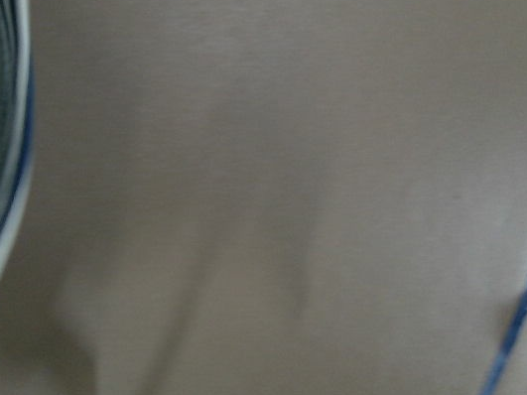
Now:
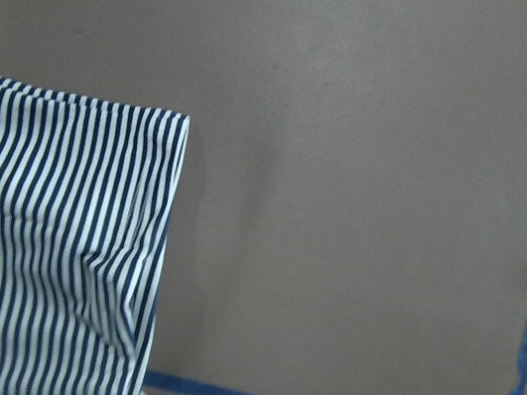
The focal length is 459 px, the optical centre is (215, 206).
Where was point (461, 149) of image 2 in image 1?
[471, 150]
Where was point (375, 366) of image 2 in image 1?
out of view
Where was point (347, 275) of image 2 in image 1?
[312, 304]
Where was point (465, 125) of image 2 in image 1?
[482, 120]
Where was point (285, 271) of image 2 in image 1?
[230, 291]
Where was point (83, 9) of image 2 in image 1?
out of view
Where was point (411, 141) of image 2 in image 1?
[421, 127]
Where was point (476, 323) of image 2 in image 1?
[443, 374]
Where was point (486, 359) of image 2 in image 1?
out of view
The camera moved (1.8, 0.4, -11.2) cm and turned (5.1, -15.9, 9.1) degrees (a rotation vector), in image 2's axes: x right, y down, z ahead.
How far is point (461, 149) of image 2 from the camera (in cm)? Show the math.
Match in image 1: (471, 150)
Lens distortion: small
With the camera's turn undone = (471, 150) rotated by (-5.1, 15.9, -9.1) degrees = (656, 123)
Parallax in x = 656 − 461 = 195 px
Pixels from centre = 656 − 215 = 441 px
Depth = (focal length × move right − pixels from centre × move ahead) ÷ parallax = (459 × 1.8 − 441 × (-11.2)) ÷ 195 = (826.2 − (-4939.2)) ÷ 195 = 5765.4 ÷ 195 = 29.6 cm
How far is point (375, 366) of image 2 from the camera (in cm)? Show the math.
Match in image 1: out of view, so can't triangulate
Depth by eye ≈ 28.3 cm
